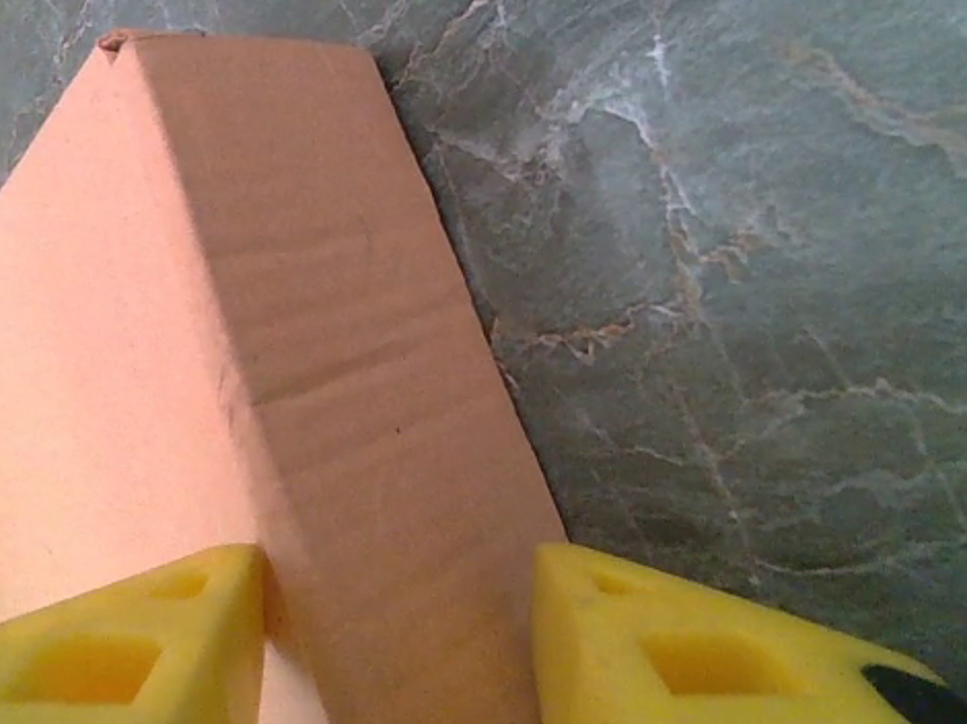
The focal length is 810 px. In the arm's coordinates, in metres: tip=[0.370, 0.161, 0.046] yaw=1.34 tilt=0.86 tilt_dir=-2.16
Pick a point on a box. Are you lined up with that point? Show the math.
Box: at (200, 336)
Where the gripper would land if lowered straight down: (402, 581)
Offset right in the image ≈ -0.017 m
Offset up in the image ≈ 0.029 m
Image right, in the arm's axes = (cos(yaw), sin(yaw)) = (cos(1.34), sin(1.34)) = (0.229, 0.973)
Image up, in the arm's axes = (-sin(yaw), cos(yaw)) = (-0.973, 0.229)
Move = offset right * image right + offset up * image up = -0.017 * (0.229, 0.973) + 0.029 * (-0.973, 0.229) = (-0.032, -0.010) m
Goal = tip + move = (0.370, 0.161) + (-0.032, -0.010) = (0.338, 0.151) m
Distance to move = sqrt((-0.032)^2 + (-0.010)^2) = 0.034 m
Lined up (within 0.02 m)? 0.034 >= 0.02, so no
